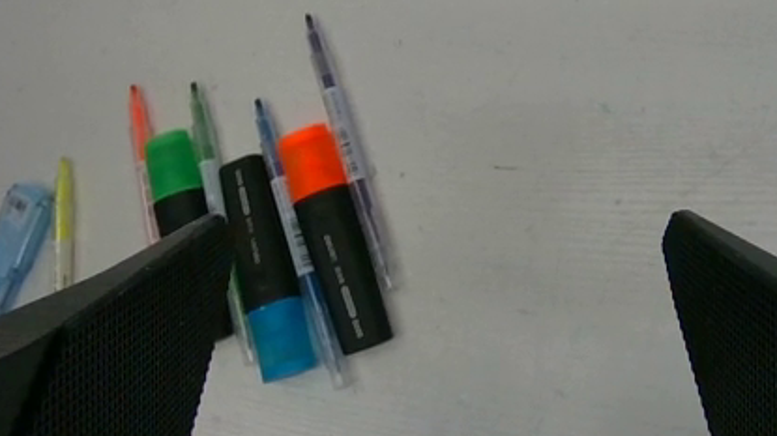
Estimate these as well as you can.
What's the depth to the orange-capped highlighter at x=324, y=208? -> About 33 cm
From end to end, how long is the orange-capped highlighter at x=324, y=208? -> About 10 cm
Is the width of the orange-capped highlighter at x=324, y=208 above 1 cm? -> Yes
